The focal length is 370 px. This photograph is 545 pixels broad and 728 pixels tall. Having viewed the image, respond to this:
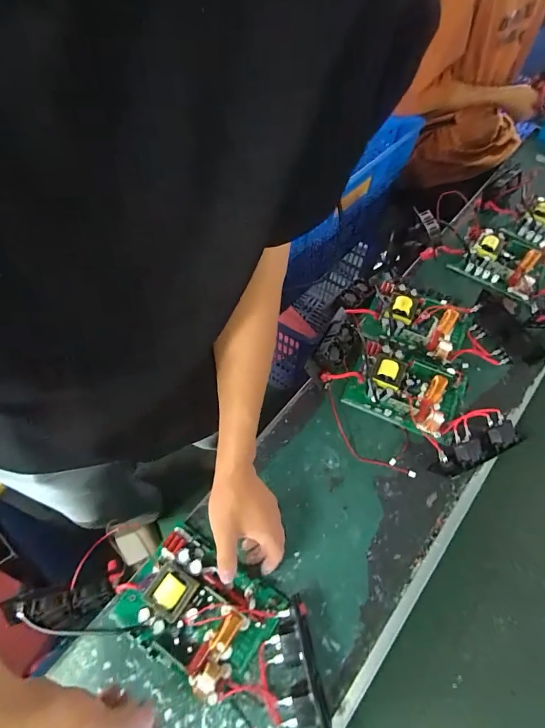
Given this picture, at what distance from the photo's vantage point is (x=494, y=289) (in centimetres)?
68.6

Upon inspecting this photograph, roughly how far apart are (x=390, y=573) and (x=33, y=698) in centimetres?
38.6

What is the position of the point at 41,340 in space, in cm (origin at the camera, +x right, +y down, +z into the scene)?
(-19.3, -1.8, 31.4)

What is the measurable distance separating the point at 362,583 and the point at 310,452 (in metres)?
0.18

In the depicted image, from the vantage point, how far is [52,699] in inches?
12.18

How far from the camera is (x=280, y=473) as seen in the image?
1.734 ft

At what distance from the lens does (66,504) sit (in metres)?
0.62

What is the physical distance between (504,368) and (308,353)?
0.34 m

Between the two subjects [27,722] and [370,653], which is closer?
[27,722]

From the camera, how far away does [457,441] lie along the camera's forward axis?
49.8 centimetres

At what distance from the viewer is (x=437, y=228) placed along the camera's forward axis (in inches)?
27.34

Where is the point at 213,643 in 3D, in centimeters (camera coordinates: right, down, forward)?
(-6.5, 30.8, 39.4)

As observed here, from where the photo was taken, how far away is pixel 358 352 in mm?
629

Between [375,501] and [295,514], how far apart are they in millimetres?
114

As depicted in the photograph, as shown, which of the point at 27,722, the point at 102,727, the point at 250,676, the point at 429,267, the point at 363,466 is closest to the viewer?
the point at 27,722

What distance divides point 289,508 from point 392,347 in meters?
0.30

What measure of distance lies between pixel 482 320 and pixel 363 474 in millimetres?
359

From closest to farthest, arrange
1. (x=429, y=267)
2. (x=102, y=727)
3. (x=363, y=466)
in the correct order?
(x=102, y=727) < (x=363, y=466) < (x=429, y=267)

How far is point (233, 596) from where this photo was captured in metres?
0.43

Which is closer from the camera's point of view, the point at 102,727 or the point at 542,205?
the point at 102,727

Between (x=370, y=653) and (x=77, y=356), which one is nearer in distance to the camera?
(x=77, y=356)

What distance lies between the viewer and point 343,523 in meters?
0.49

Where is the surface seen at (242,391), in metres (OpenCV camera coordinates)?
(-0.032, 0.031, 0.397)
